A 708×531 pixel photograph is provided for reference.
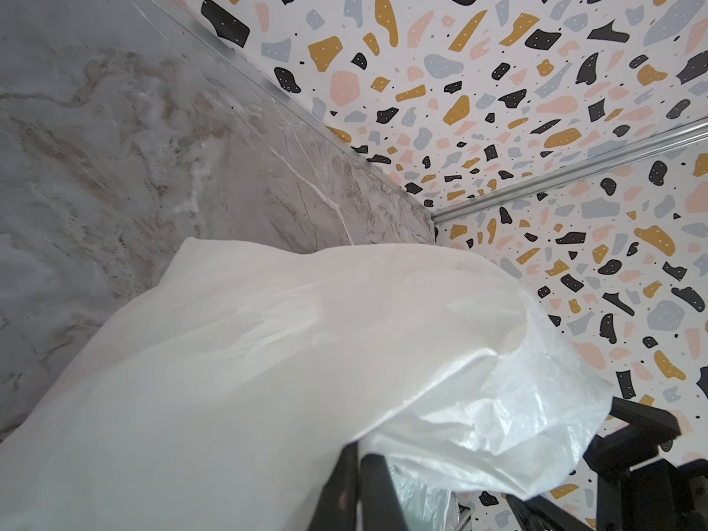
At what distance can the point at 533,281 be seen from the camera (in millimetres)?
737

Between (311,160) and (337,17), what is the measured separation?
17.3 cm

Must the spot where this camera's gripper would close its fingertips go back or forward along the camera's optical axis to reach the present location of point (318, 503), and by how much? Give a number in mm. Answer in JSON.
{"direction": "back", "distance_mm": 28}

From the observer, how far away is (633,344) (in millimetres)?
613

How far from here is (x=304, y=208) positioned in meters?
0.45

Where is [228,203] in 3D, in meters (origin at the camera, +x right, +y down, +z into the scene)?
(-0.146, -0.067, 0.357)

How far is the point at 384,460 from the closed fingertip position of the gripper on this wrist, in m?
0.02

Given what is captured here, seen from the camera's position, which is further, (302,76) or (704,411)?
(704,411)

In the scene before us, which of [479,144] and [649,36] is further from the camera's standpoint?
[479,144]

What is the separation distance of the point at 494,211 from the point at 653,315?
0.40 m

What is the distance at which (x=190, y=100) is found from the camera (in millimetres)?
346

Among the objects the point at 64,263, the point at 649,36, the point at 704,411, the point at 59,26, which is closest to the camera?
the point at 64,263

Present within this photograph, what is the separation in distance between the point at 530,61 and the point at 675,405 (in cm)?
67.4

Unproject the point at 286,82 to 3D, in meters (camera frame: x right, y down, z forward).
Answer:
(-0.104, -0.266, 0.483)

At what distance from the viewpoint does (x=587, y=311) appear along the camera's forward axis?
66.7 centimetres

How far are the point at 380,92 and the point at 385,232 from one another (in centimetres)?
23.9

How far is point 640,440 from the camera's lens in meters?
0.20

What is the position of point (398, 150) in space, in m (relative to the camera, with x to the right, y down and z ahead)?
(0.095, -0.225, 0.638)

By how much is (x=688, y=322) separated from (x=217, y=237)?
2.843 ft

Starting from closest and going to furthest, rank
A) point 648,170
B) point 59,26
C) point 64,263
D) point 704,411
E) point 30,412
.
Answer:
point 30,412 < point 64,263 < point 59,26 < point 704,411 < point 648,170

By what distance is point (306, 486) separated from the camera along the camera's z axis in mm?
82

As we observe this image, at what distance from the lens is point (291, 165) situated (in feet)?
1.47

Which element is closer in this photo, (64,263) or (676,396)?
(64,263)

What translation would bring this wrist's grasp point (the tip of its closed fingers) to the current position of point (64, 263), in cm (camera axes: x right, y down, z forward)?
(-22.5, -5.7, 14.5)

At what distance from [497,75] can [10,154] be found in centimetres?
57.8

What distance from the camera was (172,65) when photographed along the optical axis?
33.6cm

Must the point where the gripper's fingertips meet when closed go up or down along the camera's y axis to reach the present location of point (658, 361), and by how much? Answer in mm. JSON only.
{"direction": "down", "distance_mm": 129}
